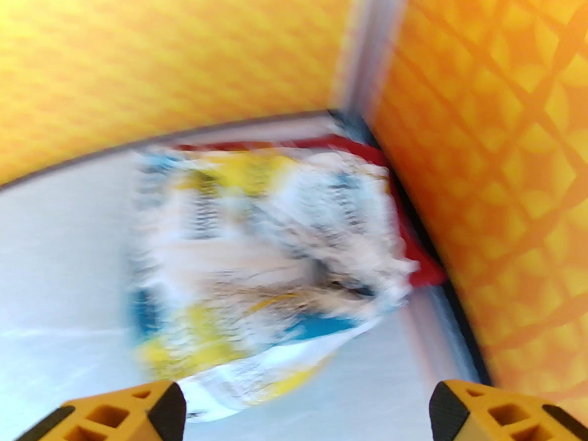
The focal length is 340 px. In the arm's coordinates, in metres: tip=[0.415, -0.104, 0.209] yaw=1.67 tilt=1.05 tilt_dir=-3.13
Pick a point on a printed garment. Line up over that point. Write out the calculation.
Printed garment: pixel (257, 262)
Spot straight below the gripper: (267, 405)
Offset right in the image ≈ -0.014 m
Offset up in the image ≈ 0.109 m
Image right, in the arm's axes = (cos(yaw), sin(yaw)) = (cos(1.67), sin(1.67)) = (-0.099, 0.995)
Image up, in the arm's axes = (-sin(yaw), cos(yaw)) = (-0.995, -0.099)
Move = offset right × image right + offset up × image up = -0.014 × (-0.099, 0.995) + 0.109 × (-0.995, -0.099) = (-0.107, -0.025) m
Target = tip + move = (0.415, -0.104) + (-0.107, -0.025) = (0.308, -0.129) m
Length of the move = √((-0.107)² + (-0.025)²) = 0.110 m
Lined up before moving (within 0.02 m)? 0.110 ≥ 0.02, so no
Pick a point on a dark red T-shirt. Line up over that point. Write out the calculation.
Dark red T-shirt: pixel (422, 268)
Spot straight below the gripper: (267, 405)
Offset right in the image ≈ 0.169 m
Offset up in the image ≈ 0.143 m
Image right, in the arm's axes = (cos(yaw), sin(yaw)) = (cos(1.67), sin(1.67)) = (-0.099, 0.995)
Image up, in the arm's axes = (-sin(yaw), cos(yaw)) = (-0.995, -0.099)
Move = offset right × image right + offset up × image up = 0.169 × (-0.099, 0.995) + 0.143 × (-0.995, -0.099) = (-0.159, 0.154) m
Target = tip + move = (0.415, -0.104) + (-0.159, 0.154) = (0.256, 0.050) m
Length of the move = √((-0.159)² + 0.154²) = 0.221 m
Lined up before moving (within 0.02 m)? 0.221 ≥ 0.02, so no
